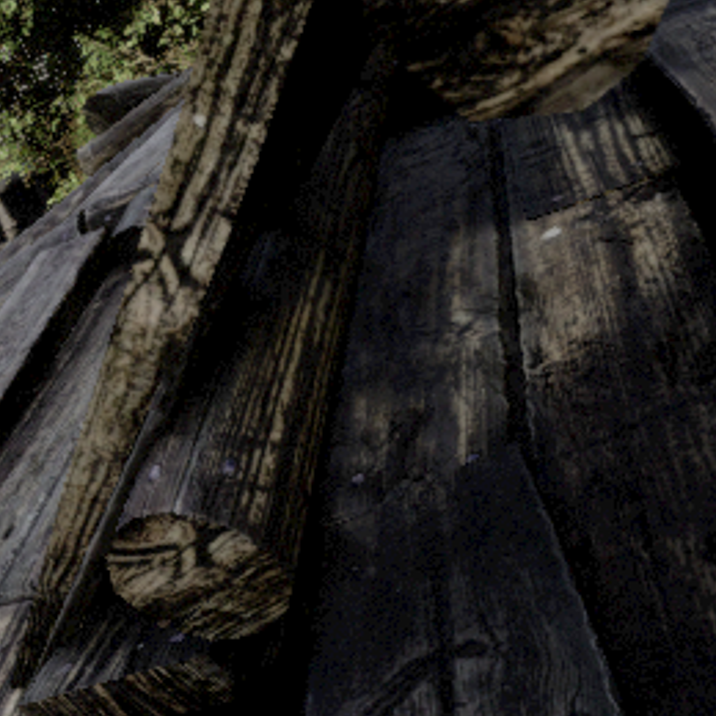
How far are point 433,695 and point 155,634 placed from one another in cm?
48

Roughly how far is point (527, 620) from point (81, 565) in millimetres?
665

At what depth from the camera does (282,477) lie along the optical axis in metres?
1.12

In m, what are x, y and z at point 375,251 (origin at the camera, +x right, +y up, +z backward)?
(0.03, 0.31, -2.62)

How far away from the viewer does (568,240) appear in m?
2.20

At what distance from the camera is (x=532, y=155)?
265cm

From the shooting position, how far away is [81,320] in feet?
10.7

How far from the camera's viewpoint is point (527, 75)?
2.58 feet

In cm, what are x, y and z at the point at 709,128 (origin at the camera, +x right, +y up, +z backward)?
(73, 50, -210)

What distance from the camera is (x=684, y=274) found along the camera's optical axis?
189 centimetres

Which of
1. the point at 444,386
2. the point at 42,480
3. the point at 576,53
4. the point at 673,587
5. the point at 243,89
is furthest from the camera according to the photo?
the point at 42,480

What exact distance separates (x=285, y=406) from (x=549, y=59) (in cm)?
60

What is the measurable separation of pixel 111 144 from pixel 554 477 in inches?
306

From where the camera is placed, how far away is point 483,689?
1.11 metres

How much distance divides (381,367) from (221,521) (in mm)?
1098

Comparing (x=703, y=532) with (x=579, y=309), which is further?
(x=579, y=309)

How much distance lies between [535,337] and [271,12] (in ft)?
3.95

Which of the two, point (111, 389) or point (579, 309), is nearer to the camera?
point (111, 389)

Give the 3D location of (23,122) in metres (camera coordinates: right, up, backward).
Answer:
(-6.54, 4.59, -16.33)

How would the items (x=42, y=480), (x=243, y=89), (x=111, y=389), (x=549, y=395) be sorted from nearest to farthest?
(x=243, y=89)
(x=111, y=389)
(x=549, y=395)
(x=42, y=480)

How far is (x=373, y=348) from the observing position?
2.17 m

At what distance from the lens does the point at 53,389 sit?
2.82 meters
